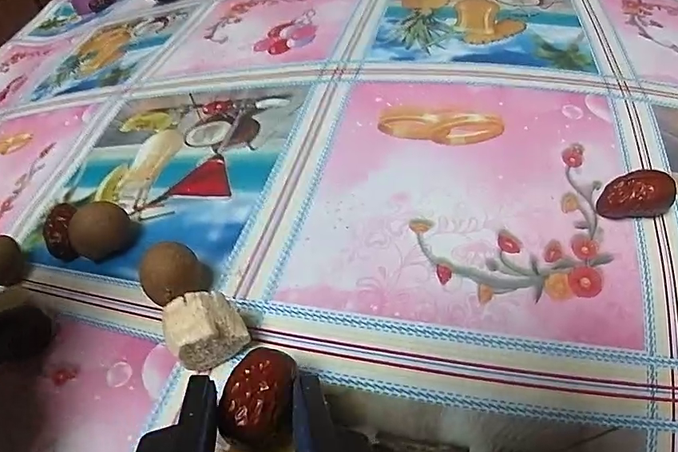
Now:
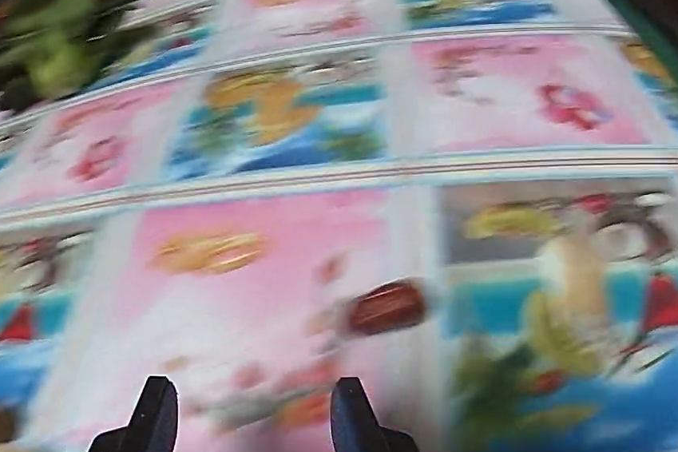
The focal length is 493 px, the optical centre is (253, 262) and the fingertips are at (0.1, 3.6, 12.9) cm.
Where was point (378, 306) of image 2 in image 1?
[635, 187]
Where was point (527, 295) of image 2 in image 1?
out of view
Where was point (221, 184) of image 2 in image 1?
[443, 69]
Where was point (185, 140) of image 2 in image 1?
[387, 29]
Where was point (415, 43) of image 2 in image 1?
out of view
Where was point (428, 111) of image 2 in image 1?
[627, 44]
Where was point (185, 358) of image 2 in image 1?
[430, 221]
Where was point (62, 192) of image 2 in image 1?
[243, 63]
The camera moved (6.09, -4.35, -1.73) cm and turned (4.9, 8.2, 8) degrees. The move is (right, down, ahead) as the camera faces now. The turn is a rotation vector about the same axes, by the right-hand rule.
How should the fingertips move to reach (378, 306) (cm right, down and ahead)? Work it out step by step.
In image 1: (635, 187)
Lens distortion: too large to triangulate
Estimated depth ≈ 16.0 cm
Right of the camera ≈ 4.2 cm
Down from the camera ≈ 1.5 cm
Offset = (right, down, depth) - fingertips = (4.2, 1.5, 16.0) - (0.1, 3.6, 12.9) = (4.1, -2.1, 3.1) cm
Between the fingers? no
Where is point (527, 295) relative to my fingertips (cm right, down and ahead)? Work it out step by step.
In image 1: out of view, so can't triangulate
Estimated depth ≈ 15.5 cm
Right of the camera ≈ 9.7 cm
Down from the camera ≈ 1.2 cm
Offset = (right, down, depth) - fingertips = (9.7, 1.2, 15.5) - (0.1, 3.6, 12.9) = (9.6, -2.4, 2.6) cm
Between the fingers? no
